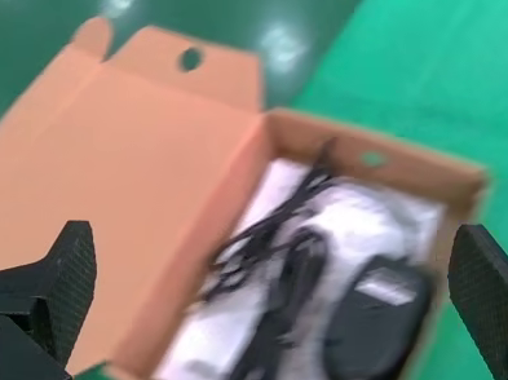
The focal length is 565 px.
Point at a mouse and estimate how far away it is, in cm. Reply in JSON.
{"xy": [377, 322], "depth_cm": 34.7}
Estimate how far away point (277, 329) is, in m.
0.38
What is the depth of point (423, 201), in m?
0.40
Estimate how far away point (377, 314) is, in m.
0.35
